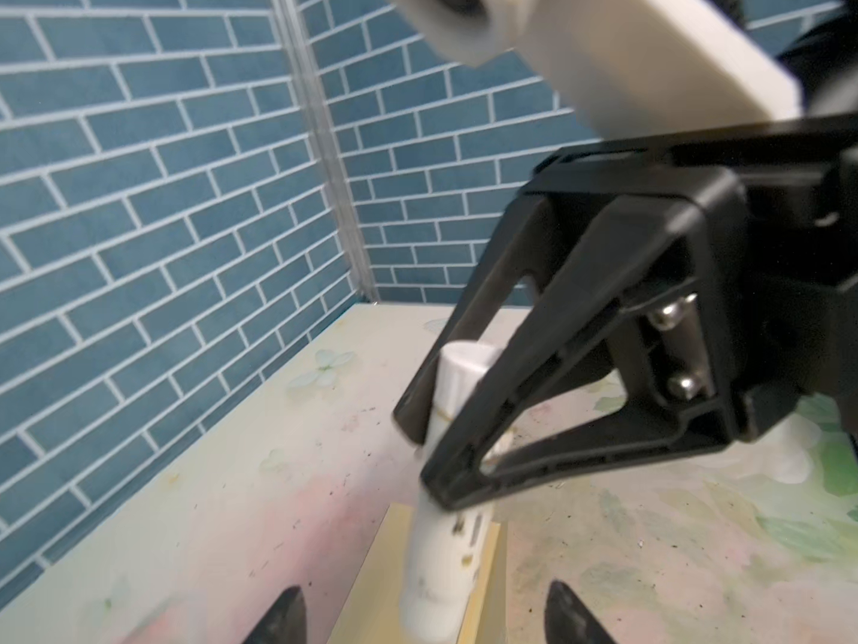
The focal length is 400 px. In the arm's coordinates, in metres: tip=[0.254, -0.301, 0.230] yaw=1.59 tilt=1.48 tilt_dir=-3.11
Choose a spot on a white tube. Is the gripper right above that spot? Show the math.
White tube: at (440, 573)
Spot straight below the gripper: below the picture
Gap right in the picture ~ 0.002 m
Gap up in the picture ~ 0.021 m
Picture right, in the arm's axes = (cos(yaw), sin(yaw)) = (cos(1.59), sin(1.59)) = (-0.019, 1.000)
Picture up, in the arm's axes = (-sin(yaw), cos(yaw)) = (-1.000, -0.019)
Move = gap right * picture right + gap up * picture up = 0.002 * (-0.019, 1.000) + 0.021 * (-1.000, -0.019) = (-0.021, 0.002) m
Goal = tip + move = (0.254, -0.301) + (-0.021, 0.002) = (0.233, -0.299) m
Length of the move = sqrt((-0.021)**2 + 0.002**2) = 0.021 m
Lined up (within 0.02 m)? 0.021 >= 0.02, so no
